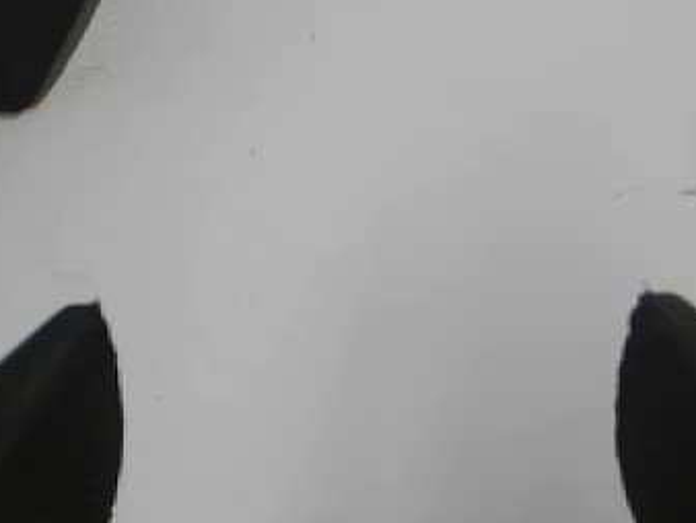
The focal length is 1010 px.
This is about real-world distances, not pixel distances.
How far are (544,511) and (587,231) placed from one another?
10.7cm

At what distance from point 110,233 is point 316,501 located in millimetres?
127

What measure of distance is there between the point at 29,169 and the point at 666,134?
0.25m

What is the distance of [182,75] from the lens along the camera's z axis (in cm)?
41.8

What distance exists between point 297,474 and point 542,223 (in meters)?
0.13

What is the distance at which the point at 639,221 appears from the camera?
1.260 feet

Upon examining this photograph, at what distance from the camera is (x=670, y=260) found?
0.38 metres

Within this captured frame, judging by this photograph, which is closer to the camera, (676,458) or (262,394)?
(676,458)

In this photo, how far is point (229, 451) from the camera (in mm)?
346

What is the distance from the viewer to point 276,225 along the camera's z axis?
38.5 cm

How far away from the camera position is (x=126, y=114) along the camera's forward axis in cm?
40.9

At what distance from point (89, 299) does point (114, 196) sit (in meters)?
0.04

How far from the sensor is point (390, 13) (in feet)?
1.42

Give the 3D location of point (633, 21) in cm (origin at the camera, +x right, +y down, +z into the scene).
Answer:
(12.4, -10.4, 42.9)

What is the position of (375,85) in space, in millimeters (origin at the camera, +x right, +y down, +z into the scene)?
(11, -73, 415)

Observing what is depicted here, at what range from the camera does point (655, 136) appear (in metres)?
0.40

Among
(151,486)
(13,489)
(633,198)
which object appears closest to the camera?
(13,489)

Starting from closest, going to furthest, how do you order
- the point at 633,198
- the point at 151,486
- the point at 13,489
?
1. the point at 13,489
2. the point at 151,486
3. the point at 633,198

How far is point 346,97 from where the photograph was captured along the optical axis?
1.351ft

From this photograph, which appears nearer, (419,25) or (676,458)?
(676,458)

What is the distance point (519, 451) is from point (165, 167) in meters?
0.17

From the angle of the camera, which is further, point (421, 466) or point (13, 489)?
point (421, 466)

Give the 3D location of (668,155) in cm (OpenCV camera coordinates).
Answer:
(12.8, -4.2, 39.8)
